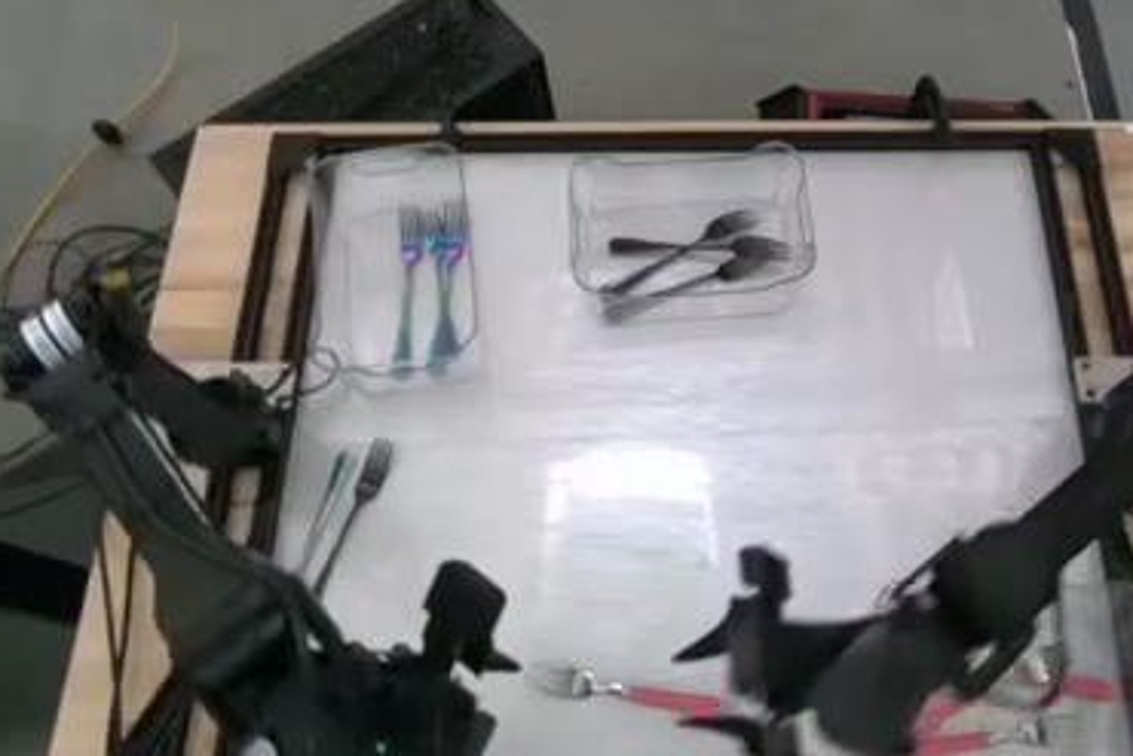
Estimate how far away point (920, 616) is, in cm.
62.5
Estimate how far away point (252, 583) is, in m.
0.573
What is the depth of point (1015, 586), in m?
0.623
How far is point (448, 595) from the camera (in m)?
0.693
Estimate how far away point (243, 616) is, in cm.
56.5
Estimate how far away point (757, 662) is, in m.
0.632
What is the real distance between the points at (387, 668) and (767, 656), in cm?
24.9
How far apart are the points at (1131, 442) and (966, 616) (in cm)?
15.5
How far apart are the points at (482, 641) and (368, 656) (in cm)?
8.6
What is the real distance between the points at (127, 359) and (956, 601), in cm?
57.1
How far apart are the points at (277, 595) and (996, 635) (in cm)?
44.6
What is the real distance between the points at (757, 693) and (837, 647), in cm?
7.2
